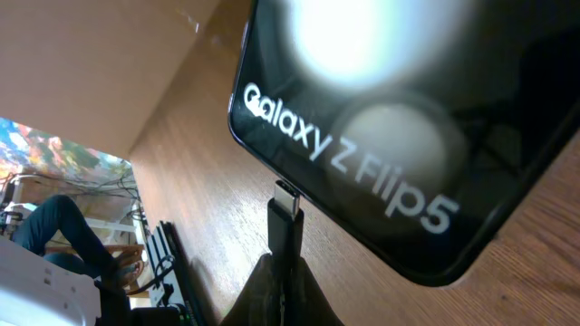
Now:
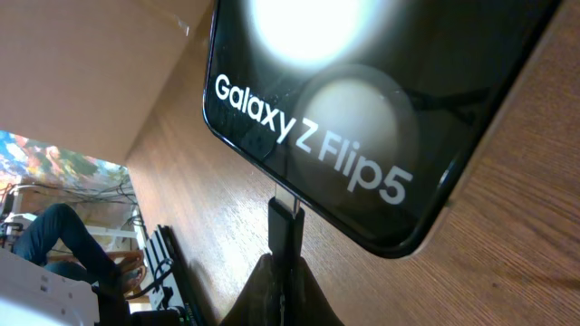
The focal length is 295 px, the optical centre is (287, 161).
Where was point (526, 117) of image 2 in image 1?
hidden
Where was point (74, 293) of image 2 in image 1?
[77, 287]
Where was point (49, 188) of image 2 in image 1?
[50, 179]
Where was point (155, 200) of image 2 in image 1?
[158, 196]
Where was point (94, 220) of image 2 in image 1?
[94, 213]
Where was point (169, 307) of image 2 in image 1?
[170, 304]
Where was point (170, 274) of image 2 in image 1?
[171, 271]
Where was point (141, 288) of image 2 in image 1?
[139, 283]
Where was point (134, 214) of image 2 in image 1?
[134, 208]
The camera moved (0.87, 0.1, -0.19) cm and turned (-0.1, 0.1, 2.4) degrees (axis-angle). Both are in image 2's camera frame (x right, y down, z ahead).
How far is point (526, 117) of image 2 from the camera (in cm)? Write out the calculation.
Same point in image 1: hidden, so can't triangulate
Depth ~ 23.3 cm
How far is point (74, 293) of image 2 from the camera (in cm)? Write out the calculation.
Same point in image 1: (77, 287)
Lens distortion: small
Corrected for the turn = (77, 287) rotated by (0.1, -0.1, -2.4) degrees = (82, 295)
Parallax in x = 82 - 74 = 8 px, too small to triangulate
Depth ~ 28.6 cm
